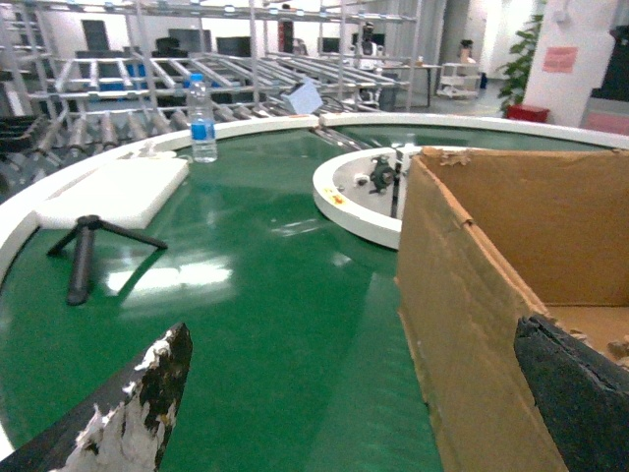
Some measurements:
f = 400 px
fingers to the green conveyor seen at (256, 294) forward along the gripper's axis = 35.0 cm.
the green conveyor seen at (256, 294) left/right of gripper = Left.
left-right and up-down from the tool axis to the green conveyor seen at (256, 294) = 9.9 cm to the left; 25.5 cm down.
